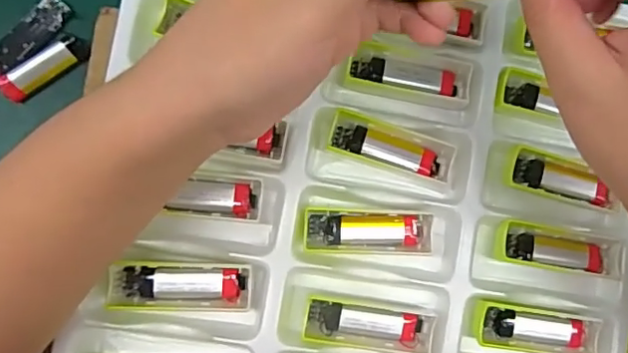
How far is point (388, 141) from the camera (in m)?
0.346
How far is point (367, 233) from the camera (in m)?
0.339
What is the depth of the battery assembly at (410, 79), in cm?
36.3
